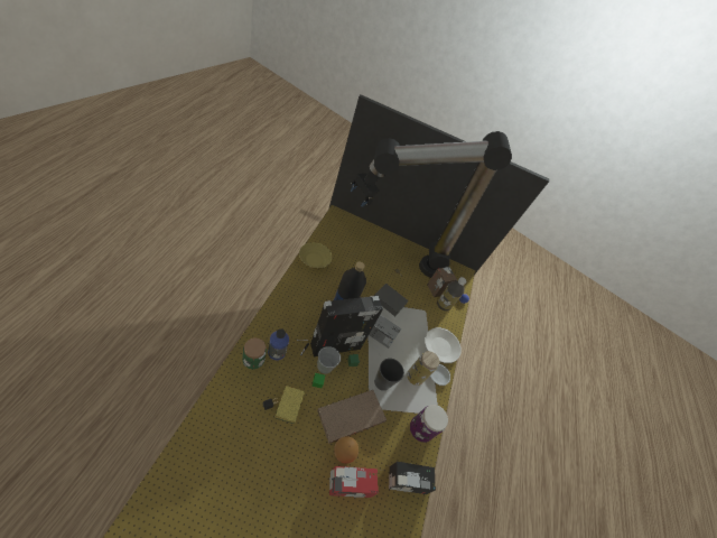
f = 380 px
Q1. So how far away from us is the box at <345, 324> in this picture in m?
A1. 1.26

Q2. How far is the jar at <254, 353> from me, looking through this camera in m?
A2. 1.24

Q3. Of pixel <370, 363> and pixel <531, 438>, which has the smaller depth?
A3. pixel <370, 363>

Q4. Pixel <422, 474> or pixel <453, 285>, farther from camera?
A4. pixel <453, 285>

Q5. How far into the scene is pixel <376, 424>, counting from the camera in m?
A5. 1.28

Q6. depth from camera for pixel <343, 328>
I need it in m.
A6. 1.28

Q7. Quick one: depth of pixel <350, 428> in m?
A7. 1.25

